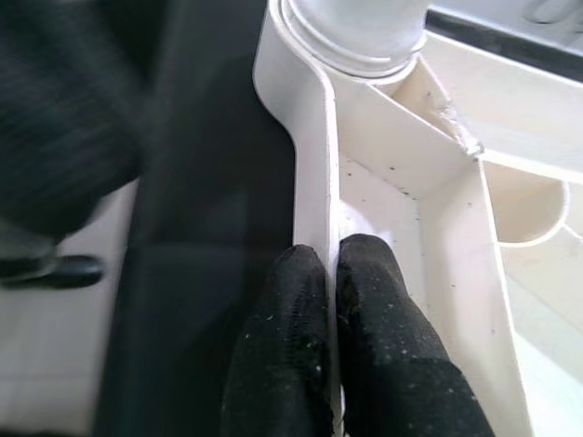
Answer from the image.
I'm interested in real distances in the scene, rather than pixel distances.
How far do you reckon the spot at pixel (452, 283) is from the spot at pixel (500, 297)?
2.1cm
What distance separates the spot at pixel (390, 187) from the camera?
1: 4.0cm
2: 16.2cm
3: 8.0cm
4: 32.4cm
2: 16.2cm
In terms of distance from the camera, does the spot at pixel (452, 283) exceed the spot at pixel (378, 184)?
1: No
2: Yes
1: No
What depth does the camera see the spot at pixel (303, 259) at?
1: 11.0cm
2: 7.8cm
2: 7.8cm
